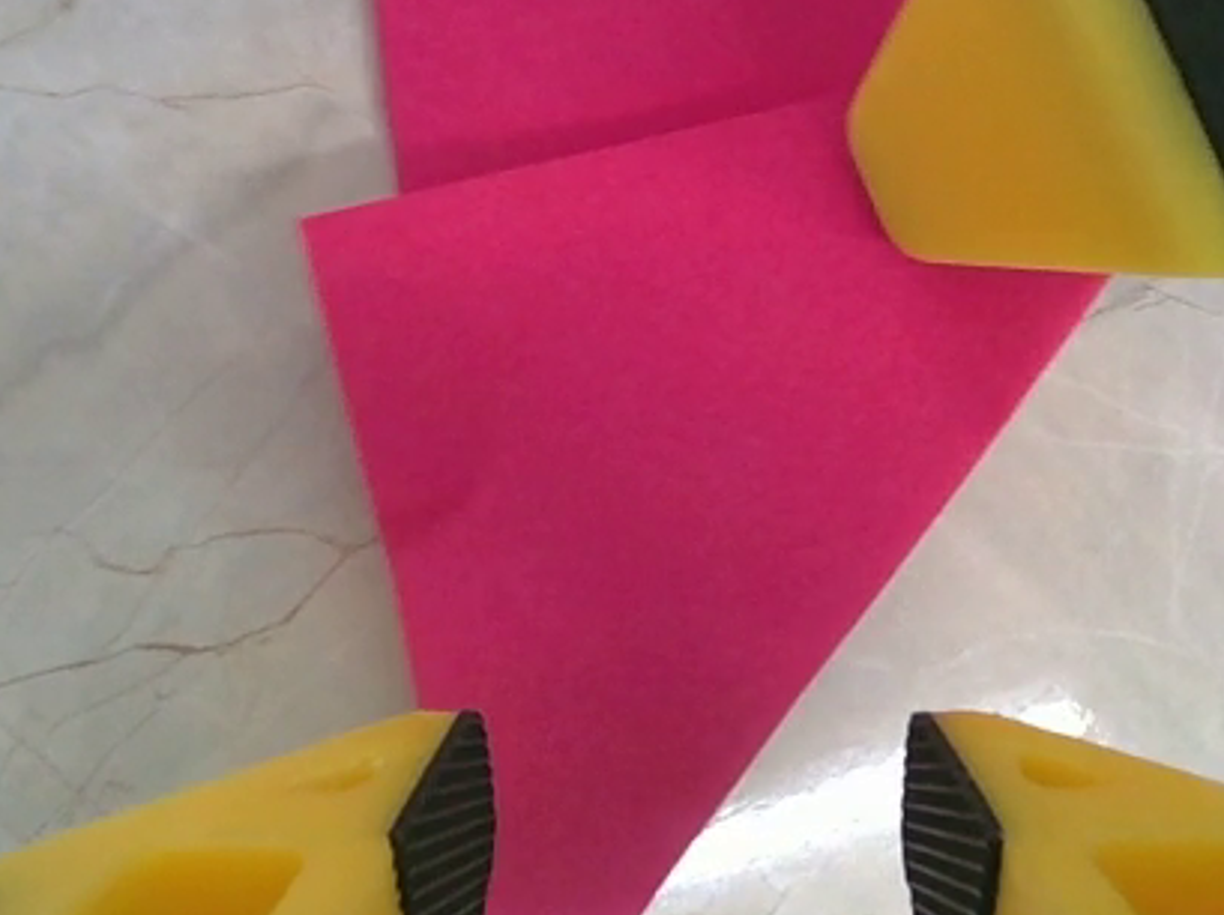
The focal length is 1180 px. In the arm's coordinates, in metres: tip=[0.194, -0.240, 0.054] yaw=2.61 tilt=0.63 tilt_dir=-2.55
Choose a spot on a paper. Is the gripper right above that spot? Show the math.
Paper: pixel (665, 408)
Where the gripper would land: (592, 688)
Error right in the picture: about 0.008 m
Error up in the picture: about 0.030 m
Picture right, in the arm's axes = (cos(yaw), sin(yaw)) = (cos(2.61), sin(2.61)) = (-0.862, 0.507)
Picture up, in the arm's axes = (-sin(yaw), cos(yaw)) = (-0.507, -0.862)
Move = error right * picture right + error up * picture up = 0.008 * (-0.862, 0.507) + 0.030 * (-0.507, -0.862) = (-0.022, -0.022) m
Target = tip + move = (0.194, -0.240) + (-0.022, -0.022) = (0.172, -0.262) m
Distance to move = sqrt((-0.022)^2 + (-0.022)^2) = 0.031 m
Lined up (within 0.02 m)? 0.031 >= 0.02, so no
